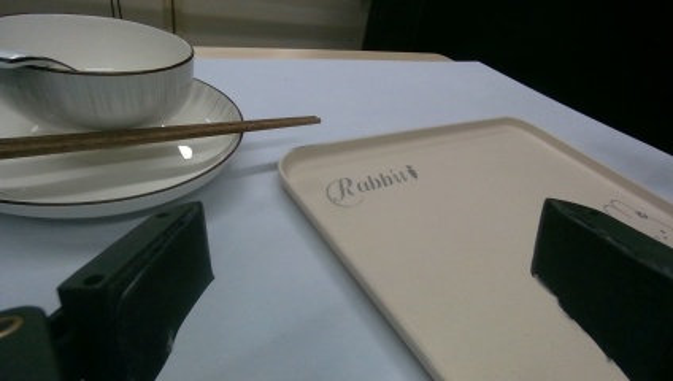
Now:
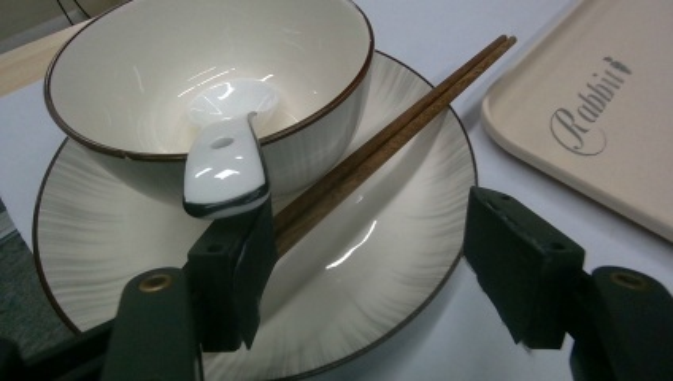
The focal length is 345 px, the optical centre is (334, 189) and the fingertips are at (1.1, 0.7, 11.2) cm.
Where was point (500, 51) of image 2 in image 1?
[305, 123]
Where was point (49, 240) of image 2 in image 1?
out of view
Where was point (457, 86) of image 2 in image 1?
[255, 125]
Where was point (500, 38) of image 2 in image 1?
[311, 116]
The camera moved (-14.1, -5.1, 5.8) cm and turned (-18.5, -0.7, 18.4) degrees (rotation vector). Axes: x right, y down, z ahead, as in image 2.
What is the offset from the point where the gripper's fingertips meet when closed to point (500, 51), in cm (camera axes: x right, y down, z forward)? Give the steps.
Same point in image 1: (305, 123)
Lens distortion: small
Without the rotation = (305, 123) rotated by (18.5, 0.7, -18.4) degrees = (265, 12)
Disparity in x = 265 - 500 = -235 px
Pixels from centre = 265 - 334 = -69 px
Depth = (focal length · move right - pixels from centre · move ahead) / disparity = (345 · (-14.1) - (-69) · 5.8) / (-235) = (-4864.5 - (-400.2)) / (-235) = -4464.3 / (-235) = 19.0 cm
Right of the camera = (x - centre x) · depth / focal length = (500 - 334) · 19.0 / 345 = 9.1 cm
Down from the camera = (y - centre y) · depth / focal length = (51 - 189) · 19.0 / 345 = -7.6 cm
Offset = (right, down, depth) - fingertips = (9.1, -7.6, 19.0) - (1.1, 0.7, 11.2) = (8.0, -8.3, 7.8) cm
Between the fingers? no
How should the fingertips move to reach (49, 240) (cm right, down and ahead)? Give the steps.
Same point in image 1: out of view, so can't triangulate
Depth ≈ 13.2 cm
Right of the camera = (x - centre x) · depth / focal length = (49 - 334) · 13.2 / 345 = -10.9 cm
Down from the camera = (y - centre y) · depth / focal length = (240 - 189) · 13.2 / 345 = 2.0 cm
Offset = (right, down, depth) - fingertips = (-10.9, 2.0, 13.2) - (1.1, 0.7, 11.2) = (-12.0, 1.3, 2.0) cm
Between the fingers? no
